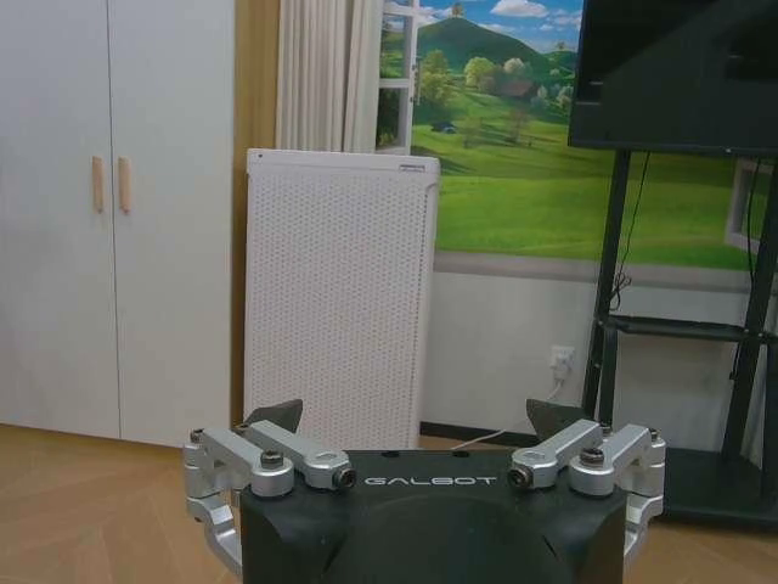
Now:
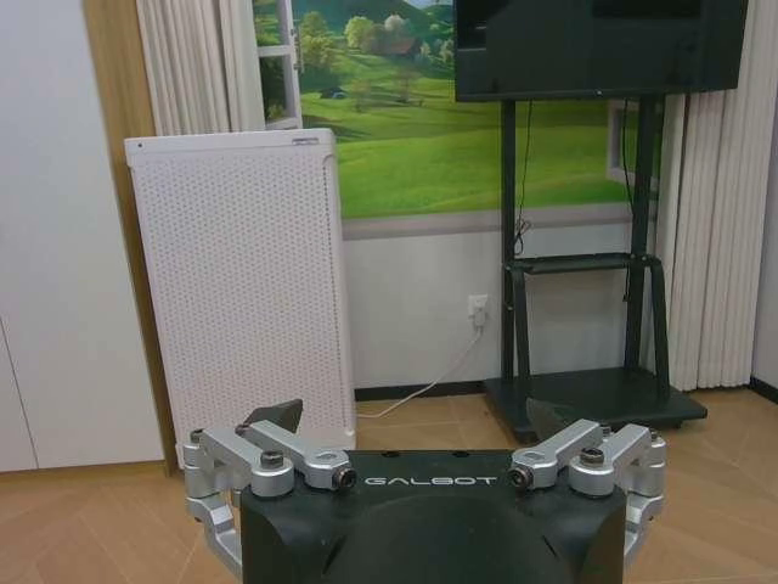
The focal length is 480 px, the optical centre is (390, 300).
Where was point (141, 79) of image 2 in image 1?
[271, 99]
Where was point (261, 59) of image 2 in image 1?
[381, 89]
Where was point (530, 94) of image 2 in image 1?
[649, 145]
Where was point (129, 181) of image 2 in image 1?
[245, 188]
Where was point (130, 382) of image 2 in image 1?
[212, 374]
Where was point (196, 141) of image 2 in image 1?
[310, 157]
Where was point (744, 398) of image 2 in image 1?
out of view
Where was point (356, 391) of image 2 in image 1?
[422, 423]
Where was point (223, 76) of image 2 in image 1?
[343, 102]
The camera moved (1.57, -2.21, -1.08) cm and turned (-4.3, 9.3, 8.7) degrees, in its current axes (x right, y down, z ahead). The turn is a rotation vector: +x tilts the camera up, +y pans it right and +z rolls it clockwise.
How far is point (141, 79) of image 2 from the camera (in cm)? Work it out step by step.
In image 1: (271, 99)
Lens distortion: small
Corrected for the turn = (271, 99) rotated by (4.3, -9.3, -8.7) degrees = (143, 70)
Disparity in y = 70 − 79 = -9 px, too small to triangulate
Depth by eye ≈ 154.5 cm
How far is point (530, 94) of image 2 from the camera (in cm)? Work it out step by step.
In image 1: (649, 145)
Lens distortion: small
Corrected for the turn = (649, 145) rotated by (4.3, -9.3, -8.7) degrees = (535, 85)
Disparity in y = 85 − 94 = -9 px, too small to triangulate
Depth by eye ≈ 155.8 cm
